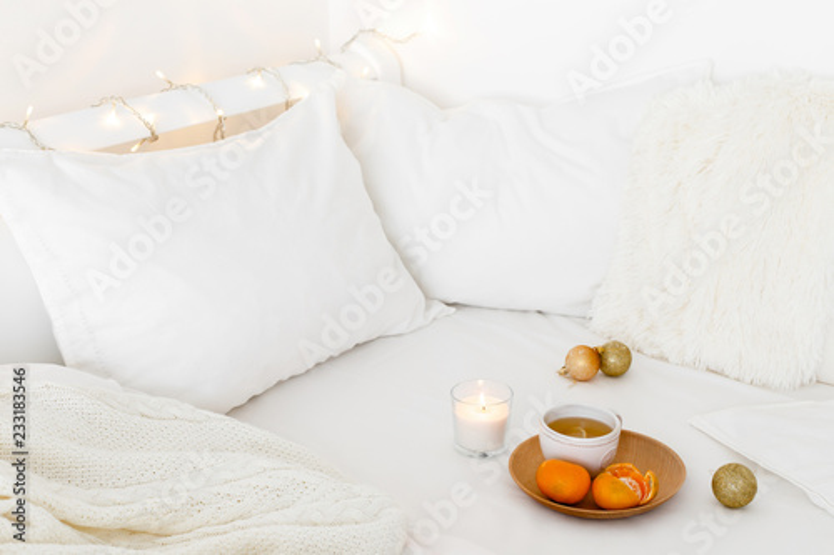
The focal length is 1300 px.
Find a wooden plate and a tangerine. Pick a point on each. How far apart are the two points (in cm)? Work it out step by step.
Wooden plate: at (626, 452), depth ~ 158.3 cm
Tangerine: at (624, 487), depth ~ 146.6 cm
Gap in the image plane ~ 3.1 cm
Depth gap = 158.3 - 146.6 = 11.7 cm
Total distance = sqrt(gap in the image plane**2 + depth gap**2) = sqrt(3.1**2 + 11.7**2) = 12.1 cm
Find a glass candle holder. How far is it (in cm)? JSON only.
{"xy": [481, 417], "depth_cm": 158.2}
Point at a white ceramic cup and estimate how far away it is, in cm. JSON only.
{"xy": [577, 445], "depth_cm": 150.1}
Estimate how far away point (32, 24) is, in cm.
179.2
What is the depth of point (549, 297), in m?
1.965
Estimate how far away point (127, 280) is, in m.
1.600
